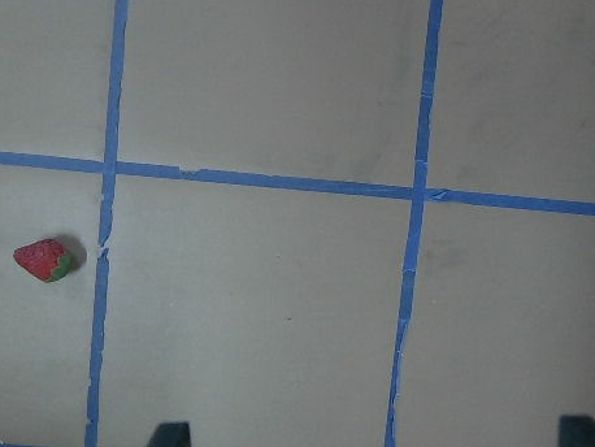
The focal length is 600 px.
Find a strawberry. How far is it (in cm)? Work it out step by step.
Pixel: (44, 259)
Opposite edges: (30, 244), (61, 276)
Apparent span = sqrt((61 - 30)^2 + (276 - 244)^2) = 45 px
Actual span: about 3.3 cm
Distance = focal length * actual span / apparent span = 600 * 3.3 / 45 = 44.0 cm
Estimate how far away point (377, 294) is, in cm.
48.1
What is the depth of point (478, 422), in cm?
49.1
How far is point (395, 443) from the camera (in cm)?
49.1
